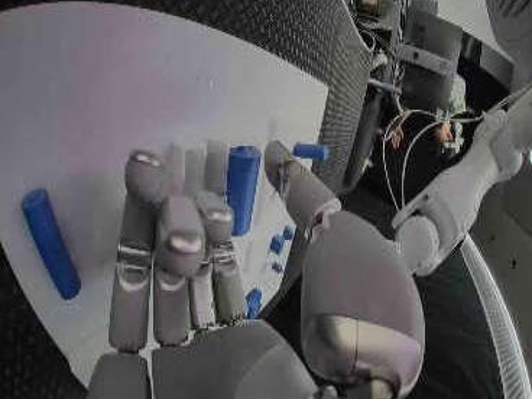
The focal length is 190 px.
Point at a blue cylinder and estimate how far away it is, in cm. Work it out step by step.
Position in the image: (243, 161)
Edges: (227, 189), (254, 191)
Apparent size = √((254 - 227)² + (191 - 189)²) = 27 px
Real size ≈ 2.2 cm
Distance from the camera = focal length × real size / apparent size = 190 × 2.2 / 27 = 15.5 cm
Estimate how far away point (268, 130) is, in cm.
19.6
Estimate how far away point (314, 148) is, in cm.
22.2
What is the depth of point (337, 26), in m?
0.249
